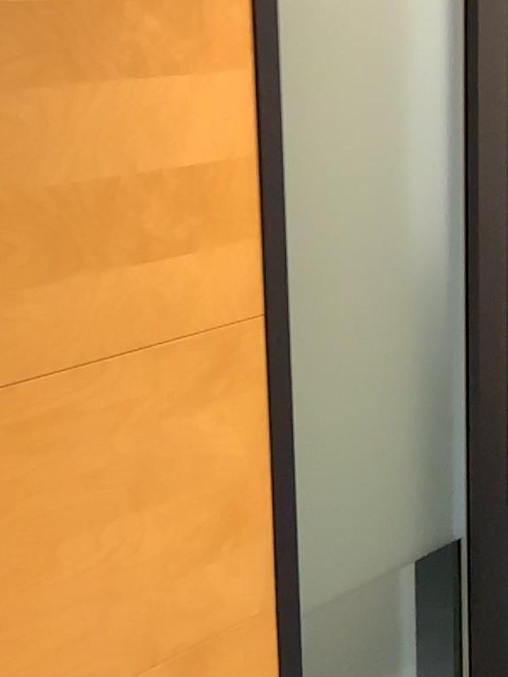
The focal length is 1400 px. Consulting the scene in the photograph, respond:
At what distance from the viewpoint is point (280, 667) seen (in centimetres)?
239

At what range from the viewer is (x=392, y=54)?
248cm

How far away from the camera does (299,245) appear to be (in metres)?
2.42

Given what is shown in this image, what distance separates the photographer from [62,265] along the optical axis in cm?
193

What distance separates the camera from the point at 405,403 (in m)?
2.60

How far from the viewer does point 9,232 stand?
1859 millimetres

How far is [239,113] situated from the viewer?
2.13 meters

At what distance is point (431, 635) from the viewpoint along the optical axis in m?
3.34

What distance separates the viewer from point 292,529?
245 centimetres
